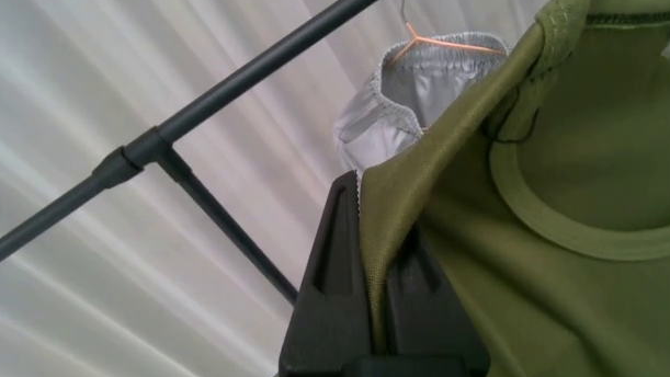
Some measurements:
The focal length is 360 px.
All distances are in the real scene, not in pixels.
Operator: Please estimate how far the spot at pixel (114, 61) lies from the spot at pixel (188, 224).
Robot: 480 mm
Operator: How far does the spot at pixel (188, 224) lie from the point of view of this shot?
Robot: 1064 mm
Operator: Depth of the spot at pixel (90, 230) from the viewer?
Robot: 981 mm
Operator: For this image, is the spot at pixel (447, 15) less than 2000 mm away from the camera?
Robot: yes
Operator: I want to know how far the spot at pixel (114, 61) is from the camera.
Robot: 864 mm
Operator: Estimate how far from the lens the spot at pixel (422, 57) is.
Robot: 464 mm
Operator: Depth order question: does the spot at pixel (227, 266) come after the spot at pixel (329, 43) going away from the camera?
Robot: yes
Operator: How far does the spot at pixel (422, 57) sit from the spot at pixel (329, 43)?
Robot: 592 mm
